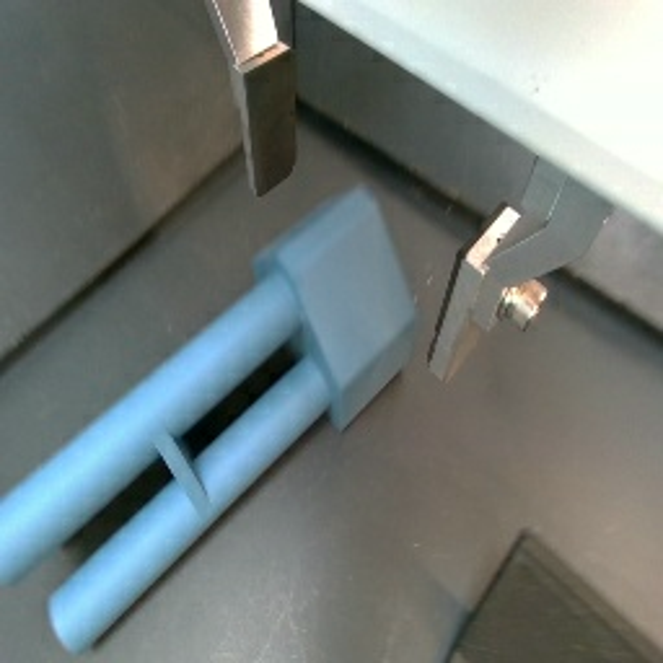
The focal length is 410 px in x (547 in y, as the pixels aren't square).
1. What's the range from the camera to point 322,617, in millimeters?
147 mm
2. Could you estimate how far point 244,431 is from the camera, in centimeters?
15.4 cm
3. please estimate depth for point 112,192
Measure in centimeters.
20.9 cm
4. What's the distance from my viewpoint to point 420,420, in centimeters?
18.1 cm
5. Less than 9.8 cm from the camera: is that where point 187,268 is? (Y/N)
N
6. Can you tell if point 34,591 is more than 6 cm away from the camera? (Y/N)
Y
